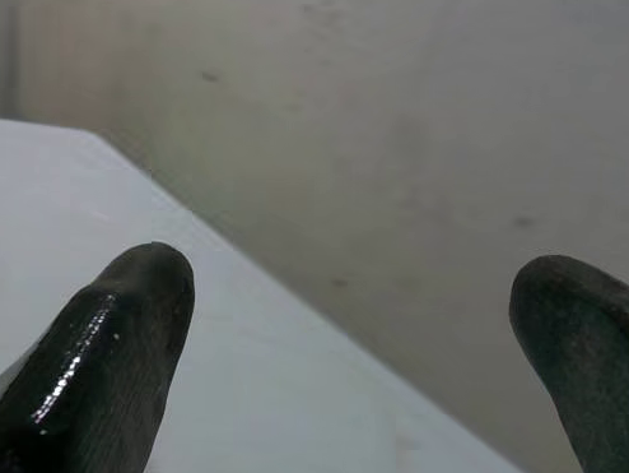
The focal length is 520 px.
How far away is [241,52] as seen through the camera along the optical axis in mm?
846

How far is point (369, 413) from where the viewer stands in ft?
1.015

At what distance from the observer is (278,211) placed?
823mm

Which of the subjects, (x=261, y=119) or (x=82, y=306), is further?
(x=261, y=119)

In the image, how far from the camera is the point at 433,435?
0.312 meters

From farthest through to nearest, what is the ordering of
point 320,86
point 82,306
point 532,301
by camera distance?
point 320,86 → point 532,301 → point 82,306

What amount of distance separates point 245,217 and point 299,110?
194 mm

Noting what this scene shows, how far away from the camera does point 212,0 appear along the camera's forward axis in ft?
2.898

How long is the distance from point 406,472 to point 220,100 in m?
0.729

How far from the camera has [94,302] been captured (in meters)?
0.072

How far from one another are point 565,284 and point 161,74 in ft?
3.280

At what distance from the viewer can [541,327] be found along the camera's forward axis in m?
0.093

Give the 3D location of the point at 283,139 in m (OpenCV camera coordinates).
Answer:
(-0.048, -0.152, 0.811)

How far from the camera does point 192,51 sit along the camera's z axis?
91.6 cm

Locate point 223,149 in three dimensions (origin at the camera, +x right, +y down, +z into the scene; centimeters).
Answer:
(-15.2, -14.6, 87.3)

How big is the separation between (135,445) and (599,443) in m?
0.069

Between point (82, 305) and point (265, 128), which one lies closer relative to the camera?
point (82, 305)

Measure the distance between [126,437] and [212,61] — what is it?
0.889 meters

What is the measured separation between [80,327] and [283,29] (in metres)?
0.809

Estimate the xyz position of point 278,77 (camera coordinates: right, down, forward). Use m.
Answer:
(-0.056, -0.250, 0.811)

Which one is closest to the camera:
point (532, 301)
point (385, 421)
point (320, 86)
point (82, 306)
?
point (82, 306)

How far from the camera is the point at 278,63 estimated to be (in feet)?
2.659

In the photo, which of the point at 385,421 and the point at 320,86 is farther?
the point at 320,86
